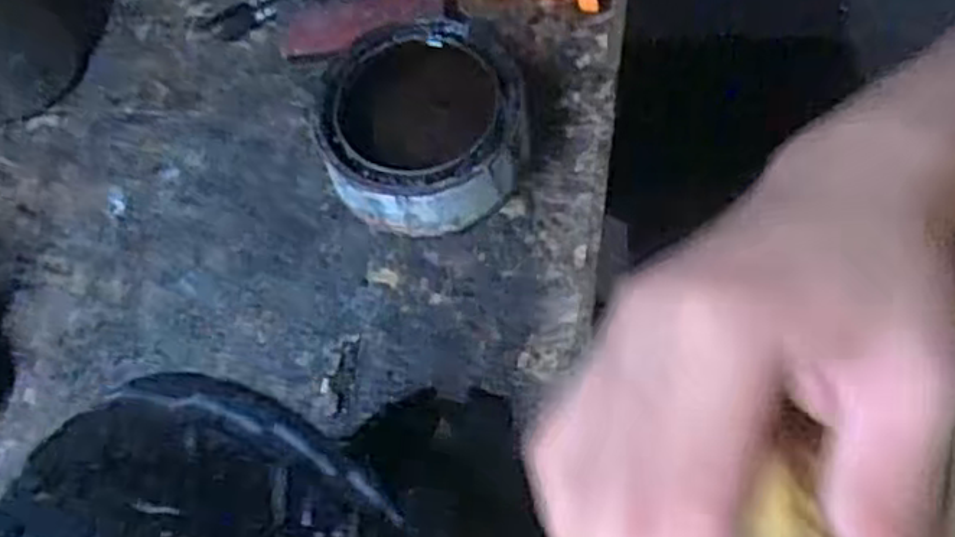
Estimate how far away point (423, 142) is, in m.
0.47
